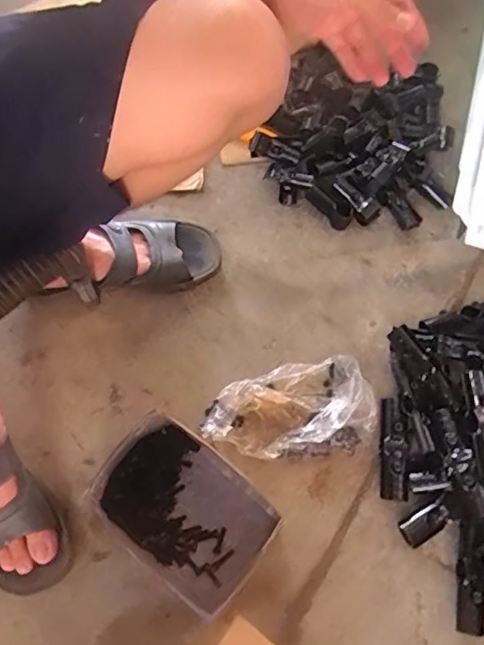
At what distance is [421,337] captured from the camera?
2.398 ft

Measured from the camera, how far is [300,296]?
778 mm

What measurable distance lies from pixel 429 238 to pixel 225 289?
338mm

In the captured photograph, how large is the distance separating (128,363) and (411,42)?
20.47 inches

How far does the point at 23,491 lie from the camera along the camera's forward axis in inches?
24.35

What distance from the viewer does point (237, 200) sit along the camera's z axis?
2.772 ft

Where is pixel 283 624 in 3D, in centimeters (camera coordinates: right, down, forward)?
(4.9, 35.7, 63.2)

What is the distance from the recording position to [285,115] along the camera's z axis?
0.88 metres

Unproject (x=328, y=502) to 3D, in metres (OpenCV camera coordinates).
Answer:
(0.109, 0.229, 0.678)

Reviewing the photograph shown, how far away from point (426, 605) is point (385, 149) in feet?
2.12

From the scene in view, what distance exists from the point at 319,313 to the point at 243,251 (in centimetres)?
15.2

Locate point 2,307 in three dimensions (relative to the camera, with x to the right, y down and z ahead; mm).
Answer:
(-257, -16, 555)

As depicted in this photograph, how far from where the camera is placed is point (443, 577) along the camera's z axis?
65.5cm

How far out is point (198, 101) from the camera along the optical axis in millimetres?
456

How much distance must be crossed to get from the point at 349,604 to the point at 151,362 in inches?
15.48

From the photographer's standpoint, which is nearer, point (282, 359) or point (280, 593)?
point (280, 593)

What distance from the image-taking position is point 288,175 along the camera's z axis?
0.84m

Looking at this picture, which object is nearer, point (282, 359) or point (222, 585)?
point (222, 585)

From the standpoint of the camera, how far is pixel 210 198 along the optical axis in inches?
33.11

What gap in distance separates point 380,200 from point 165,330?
0.40 meters
